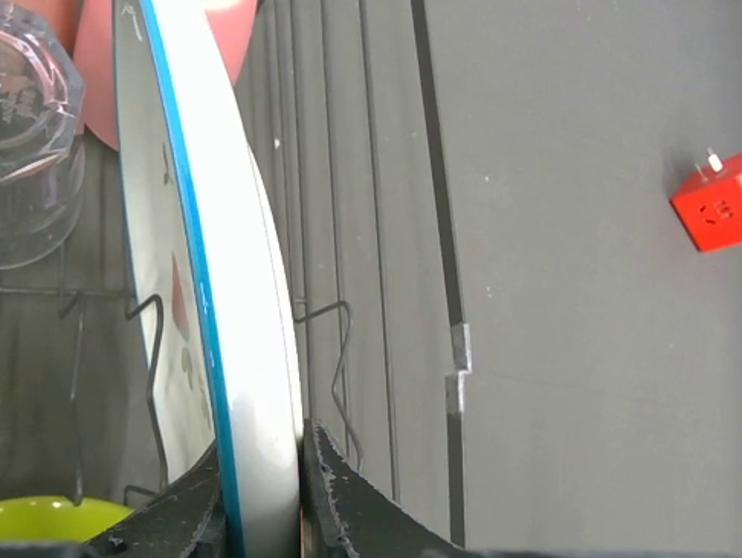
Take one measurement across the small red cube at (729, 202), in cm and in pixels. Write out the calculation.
Actual size ≈ 7.1 cm
Opposite edges: (719, 162), (739, 242)
Size in the image = √((739 − 719)² + (242 − 162)²) = 82 px
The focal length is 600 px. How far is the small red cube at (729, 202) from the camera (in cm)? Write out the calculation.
Depth = focal length × actual size / size in the image = 600 × 7.1 / 82 = 52.0 cm
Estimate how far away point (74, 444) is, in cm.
30.0
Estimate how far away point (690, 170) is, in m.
0.55
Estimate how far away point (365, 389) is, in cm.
37.5
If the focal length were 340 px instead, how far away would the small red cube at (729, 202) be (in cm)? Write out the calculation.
Depth = focal length × actual size / size in the image = 340 × 7.1 / 82 = 29.4 cm
